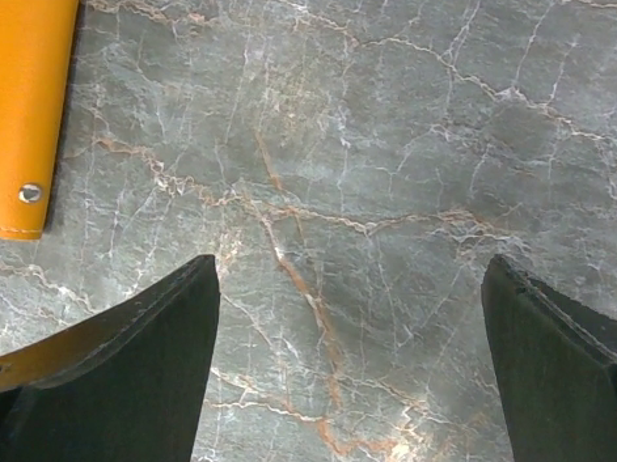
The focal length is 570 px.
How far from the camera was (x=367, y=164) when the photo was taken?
0.17 metres

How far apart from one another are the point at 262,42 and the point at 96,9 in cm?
6.0

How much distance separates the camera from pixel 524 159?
160 millimetres

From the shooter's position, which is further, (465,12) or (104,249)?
(104,249)

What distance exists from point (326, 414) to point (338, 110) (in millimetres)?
96

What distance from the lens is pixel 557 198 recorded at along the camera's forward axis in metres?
0.16

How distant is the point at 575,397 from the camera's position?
0.08m

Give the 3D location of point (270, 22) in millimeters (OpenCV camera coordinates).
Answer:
(-12, -65, 176)

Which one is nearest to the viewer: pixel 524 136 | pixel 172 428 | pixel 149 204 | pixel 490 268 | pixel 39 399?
pixel 39 399

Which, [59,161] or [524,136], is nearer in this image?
[524,136]

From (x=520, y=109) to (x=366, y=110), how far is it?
46 millimetres

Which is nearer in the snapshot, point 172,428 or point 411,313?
point 172,428

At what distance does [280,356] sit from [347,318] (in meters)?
0.03

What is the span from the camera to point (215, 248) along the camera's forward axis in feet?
0.62

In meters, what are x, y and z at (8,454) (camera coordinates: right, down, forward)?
(-0.031, 0.023, 0.063)

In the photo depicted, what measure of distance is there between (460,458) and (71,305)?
0.458 feet

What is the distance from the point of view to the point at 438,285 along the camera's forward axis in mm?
170

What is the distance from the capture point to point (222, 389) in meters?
0.19

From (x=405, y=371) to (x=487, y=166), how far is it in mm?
68

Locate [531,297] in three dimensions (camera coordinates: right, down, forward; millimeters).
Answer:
(44, 13, 108)

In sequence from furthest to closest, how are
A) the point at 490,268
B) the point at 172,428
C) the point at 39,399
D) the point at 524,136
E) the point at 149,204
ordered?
1. the point at 149,204
2. the point at 524,136
3. the point at 490,268
4. the point at 172,428
5. the point at 39,399

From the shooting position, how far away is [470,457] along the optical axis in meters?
0.17

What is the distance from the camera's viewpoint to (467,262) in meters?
0.17
